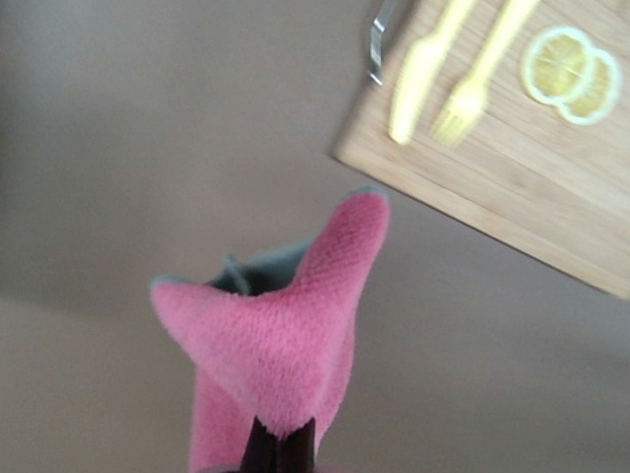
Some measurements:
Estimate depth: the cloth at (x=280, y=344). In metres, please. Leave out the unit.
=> 0.140
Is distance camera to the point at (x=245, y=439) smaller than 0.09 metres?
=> No.
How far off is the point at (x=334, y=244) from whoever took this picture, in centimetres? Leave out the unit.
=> 15.9
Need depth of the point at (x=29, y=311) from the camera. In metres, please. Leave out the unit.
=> 0.403
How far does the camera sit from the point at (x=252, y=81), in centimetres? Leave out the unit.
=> 39.1
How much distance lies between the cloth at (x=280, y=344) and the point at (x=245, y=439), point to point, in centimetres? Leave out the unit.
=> 4.1
